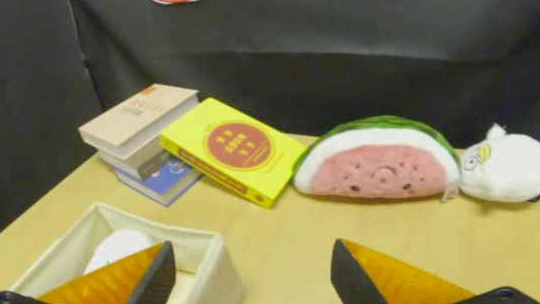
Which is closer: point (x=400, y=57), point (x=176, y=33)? Point (x=400, y=57)
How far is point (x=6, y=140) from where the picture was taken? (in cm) About 77.8cm
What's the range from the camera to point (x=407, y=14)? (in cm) About 62.0cm
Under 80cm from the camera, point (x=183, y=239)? Yes
